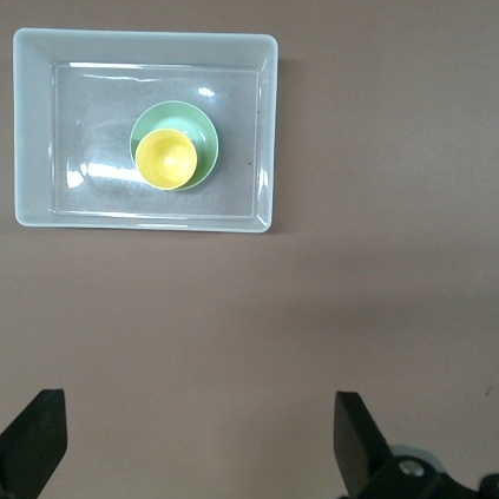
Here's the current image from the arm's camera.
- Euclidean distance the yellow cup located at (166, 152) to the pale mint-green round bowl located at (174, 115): 10 cm
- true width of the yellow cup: 8 cm
